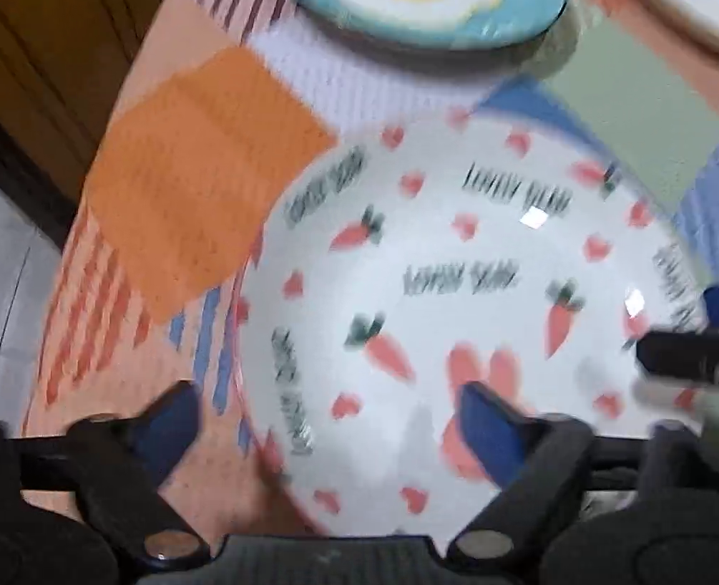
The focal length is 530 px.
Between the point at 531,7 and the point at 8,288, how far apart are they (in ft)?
3.94

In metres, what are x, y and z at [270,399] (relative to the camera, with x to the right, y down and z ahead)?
(-0.033, 0.040, 0.195)

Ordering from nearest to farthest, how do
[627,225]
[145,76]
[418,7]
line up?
[627,225]
[145,76]
[418,7]

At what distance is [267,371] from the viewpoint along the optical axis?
0.649 ft

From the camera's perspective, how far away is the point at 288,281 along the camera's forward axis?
0.21 meters

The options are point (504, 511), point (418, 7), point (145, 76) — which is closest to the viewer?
point (504, 511)

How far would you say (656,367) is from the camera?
7.32 inches

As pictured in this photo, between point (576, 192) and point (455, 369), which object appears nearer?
point (455, 369)

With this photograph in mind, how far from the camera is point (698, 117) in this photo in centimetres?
28.2

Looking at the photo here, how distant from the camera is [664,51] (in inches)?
11.97

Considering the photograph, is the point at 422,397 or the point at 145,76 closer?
the point at 422,397

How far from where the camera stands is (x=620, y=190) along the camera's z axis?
22.6 cm

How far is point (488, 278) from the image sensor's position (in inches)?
8.83

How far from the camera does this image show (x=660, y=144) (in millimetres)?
269

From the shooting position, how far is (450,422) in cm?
20.2

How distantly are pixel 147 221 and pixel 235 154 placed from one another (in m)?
0.05

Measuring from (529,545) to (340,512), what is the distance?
0.13 metres

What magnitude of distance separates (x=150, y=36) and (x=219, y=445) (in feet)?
0.78

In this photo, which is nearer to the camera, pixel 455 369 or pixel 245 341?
pixel 245 341

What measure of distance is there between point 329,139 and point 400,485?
0.16m

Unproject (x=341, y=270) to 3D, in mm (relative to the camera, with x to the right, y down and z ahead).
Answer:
(-7, -9, 219)

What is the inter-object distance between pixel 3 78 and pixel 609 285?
528 millimetres

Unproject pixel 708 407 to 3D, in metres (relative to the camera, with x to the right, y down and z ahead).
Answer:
(0.167, 0.056, 0.211)
